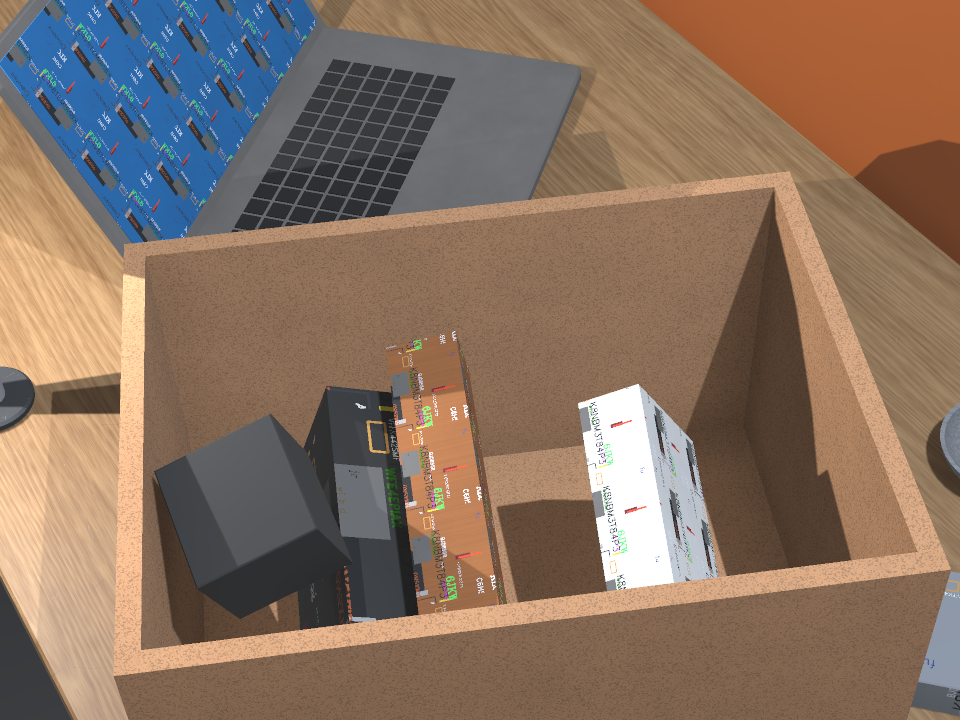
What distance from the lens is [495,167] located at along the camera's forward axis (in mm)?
1337

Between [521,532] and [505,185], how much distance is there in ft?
1.118

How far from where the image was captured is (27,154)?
4.545 ft

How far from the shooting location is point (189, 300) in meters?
0.998

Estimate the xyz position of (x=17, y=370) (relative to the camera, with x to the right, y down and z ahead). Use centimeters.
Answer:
(-33.5, 0.8, 120.3)

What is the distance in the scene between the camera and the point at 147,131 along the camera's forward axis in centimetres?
125.6

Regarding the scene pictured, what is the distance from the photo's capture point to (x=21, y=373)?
47.25 inches

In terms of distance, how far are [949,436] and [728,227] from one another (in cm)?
24.0

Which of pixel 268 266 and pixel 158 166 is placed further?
pixel 158 166

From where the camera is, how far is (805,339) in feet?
3.163

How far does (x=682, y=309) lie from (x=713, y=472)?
0.423 feet

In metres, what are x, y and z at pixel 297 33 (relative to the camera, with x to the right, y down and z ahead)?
(-0.158, -0.283, 1.441)

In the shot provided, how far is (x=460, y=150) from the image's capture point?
135.3cm

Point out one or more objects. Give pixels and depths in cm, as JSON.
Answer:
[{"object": "box", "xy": [443, 477], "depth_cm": 92.4}]

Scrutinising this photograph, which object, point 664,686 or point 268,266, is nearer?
point 664,686

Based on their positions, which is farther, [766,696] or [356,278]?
[356,278]

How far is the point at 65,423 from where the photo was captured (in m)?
1.176

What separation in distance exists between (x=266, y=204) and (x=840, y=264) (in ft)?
1.473
